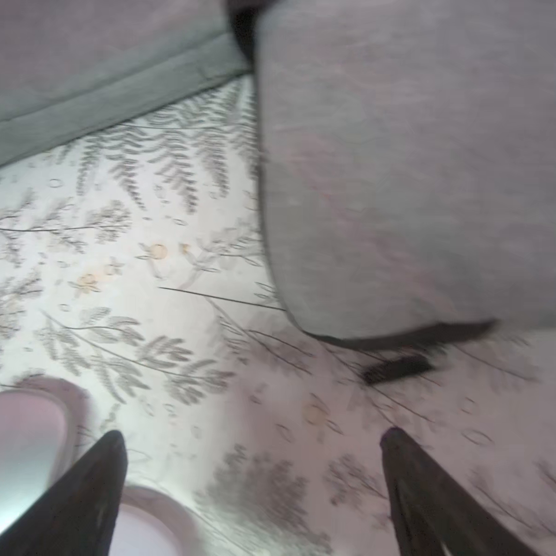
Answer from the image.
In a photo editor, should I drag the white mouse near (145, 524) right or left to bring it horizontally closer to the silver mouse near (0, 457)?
Left.
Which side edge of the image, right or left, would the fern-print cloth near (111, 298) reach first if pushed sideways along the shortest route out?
Left.
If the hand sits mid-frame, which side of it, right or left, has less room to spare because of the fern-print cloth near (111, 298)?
Left.
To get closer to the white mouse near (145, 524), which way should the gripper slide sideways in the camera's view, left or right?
Left.
